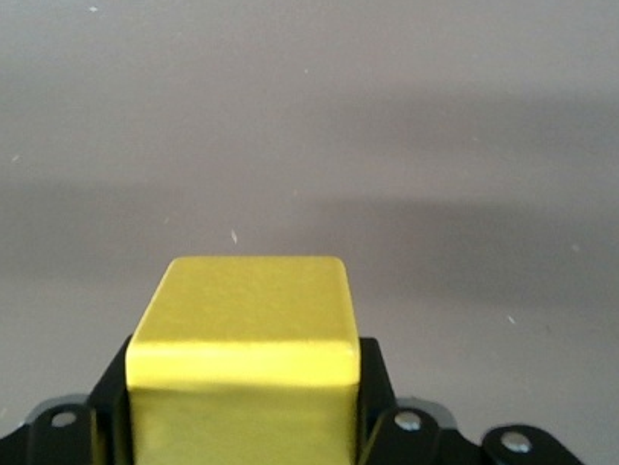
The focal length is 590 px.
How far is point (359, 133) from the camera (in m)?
0.314
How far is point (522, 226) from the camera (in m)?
0.325
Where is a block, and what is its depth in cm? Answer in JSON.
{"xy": [241, 357], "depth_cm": 12.0}
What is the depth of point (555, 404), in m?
0.354
